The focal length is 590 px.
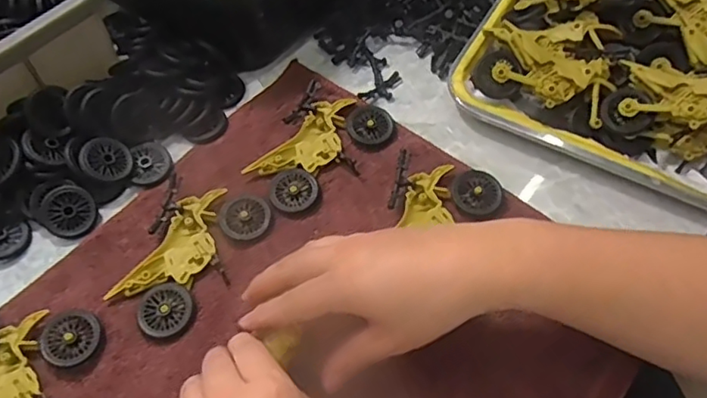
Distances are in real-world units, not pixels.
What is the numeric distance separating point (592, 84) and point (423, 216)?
174 mm

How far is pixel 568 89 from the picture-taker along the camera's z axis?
46.2cm

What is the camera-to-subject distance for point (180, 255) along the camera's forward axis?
413 mm

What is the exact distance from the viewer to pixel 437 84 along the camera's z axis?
51.3 centimetres

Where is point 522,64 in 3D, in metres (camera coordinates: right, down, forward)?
(0.133, -0.106, 0.464)

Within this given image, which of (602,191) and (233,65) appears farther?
(233,65)

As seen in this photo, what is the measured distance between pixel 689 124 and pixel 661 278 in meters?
0.182

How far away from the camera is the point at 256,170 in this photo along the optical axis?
450mm

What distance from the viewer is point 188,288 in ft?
1.318

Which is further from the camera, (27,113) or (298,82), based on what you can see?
(298,82)

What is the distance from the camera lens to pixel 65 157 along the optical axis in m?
0.437

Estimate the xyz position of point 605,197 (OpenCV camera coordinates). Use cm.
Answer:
(19.1, -0.1, 44.6)

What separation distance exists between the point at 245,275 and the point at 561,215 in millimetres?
236

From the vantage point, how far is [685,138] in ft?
1.443

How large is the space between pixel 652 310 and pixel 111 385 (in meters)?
0.321

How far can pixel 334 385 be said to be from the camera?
0.342 metres

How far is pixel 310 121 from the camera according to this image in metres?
0.475

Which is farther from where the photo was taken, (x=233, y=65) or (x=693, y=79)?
(x=233, y=65)

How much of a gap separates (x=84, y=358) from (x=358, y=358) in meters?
0.181

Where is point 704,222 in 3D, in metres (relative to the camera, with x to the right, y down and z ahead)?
(0.255, 0.017, 0.428)

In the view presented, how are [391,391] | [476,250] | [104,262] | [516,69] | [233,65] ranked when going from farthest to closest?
[233,65], [516,69], [104,262], [391,391], [476,250]

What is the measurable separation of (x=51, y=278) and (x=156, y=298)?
8.3 cm

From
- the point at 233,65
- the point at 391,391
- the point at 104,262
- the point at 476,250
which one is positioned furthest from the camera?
the point at 233,65
